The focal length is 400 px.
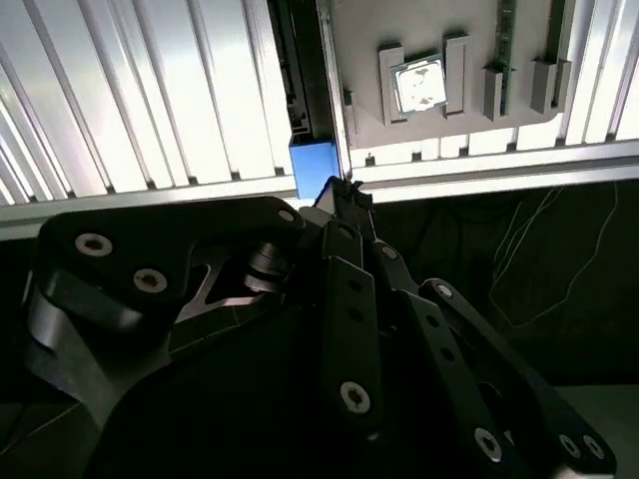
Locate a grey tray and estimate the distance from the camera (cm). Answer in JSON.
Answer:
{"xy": [399, 24], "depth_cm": 27.7}

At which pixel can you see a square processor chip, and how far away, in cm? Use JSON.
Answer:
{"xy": [418, 87], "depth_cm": 28.8}

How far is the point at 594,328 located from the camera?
4.976 feet

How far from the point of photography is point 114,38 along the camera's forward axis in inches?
11.55

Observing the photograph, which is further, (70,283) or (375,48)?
(375,48)

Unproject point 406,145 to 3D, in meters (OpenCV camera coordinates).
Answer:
(0.075, -0.077, 0.331)

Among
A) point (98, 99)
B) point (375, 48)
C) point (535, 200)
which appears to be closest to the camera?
point (375, 48)

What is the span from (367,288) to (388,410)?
32 mm

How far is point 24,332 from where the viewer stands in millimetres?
77

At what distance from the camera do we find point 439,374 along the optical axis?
0.254 feet

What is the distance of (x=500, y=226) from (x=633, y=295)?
2.087ft

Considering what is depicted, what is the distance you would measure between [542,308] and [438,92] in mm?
1442

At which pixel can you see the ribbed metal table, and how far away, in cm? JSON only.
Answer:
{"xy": [151, 90], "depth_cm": 31.3}

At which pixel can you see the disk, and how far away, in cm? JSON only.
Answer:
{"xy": [312, 165], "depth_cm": 17.6}

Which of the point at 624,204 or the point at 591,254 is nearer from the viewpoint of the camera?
the point at 624,204

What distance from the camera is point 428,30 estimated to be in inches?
10.98

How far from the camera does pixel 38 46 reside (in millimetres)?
298

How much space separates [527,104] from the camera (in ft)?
0.989

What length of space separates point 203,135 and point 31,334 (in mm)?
280

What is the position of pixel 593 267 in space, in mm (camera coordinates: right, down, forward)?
(967, 107, 1373)

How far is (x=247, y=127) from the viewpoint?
32.7cm
